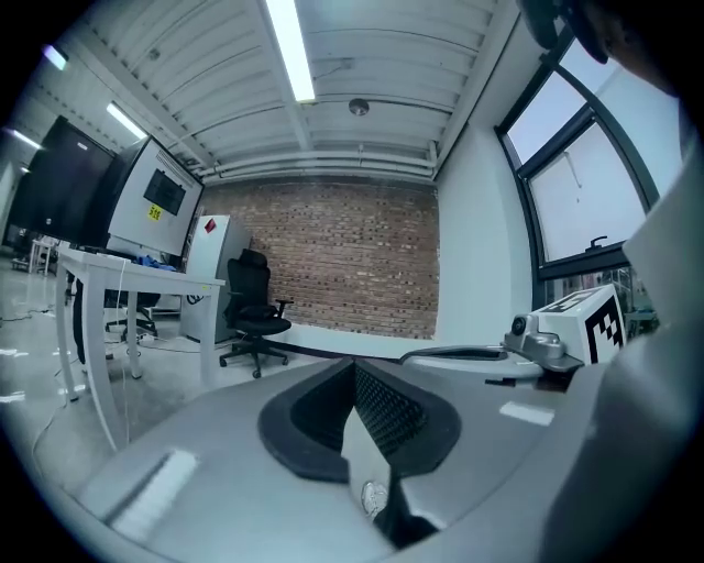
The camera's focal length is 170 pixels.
Query: Find the distance between the spot at 350,298 and the camera. Report lengths in m. Return JSON.
Result: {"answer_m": 2.01}
Query: Report the point-to-point distance between the spot at 487,371 and the spot at 350,298. Report lengths in m. Return JSON.
Result: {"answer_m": 1.94}
Query: If I'm looking through this camera, how far away is the spot at 196,304 in m? Return JSON.
Result: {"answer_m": 0.71}
Query: Find the real distance, not the image one, between the spot at 241,228 and the spot at 241,150. Report lengths in m. Return JSON.
Result: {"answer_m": 1.49}
Query: Is the spot at 487,371 in front of the spot at 241,228, as seen from the camera? Return JSON.
Result: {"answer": true}
Query: Is the spot at 241,150 more distant from the camera than 4.4 m? Return JSON.
Result: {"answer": false}
Query: Please estimate how far the spot at 295,169 lies from the spot at 329,177. Report lengths in m. Return JSON.
Result: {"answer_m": 0.52}
Query: Please tell me the depth of the spot at 329,177 as seen from the camera. Report lengths in m. Return JSON.
Result: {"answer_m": 2.25}
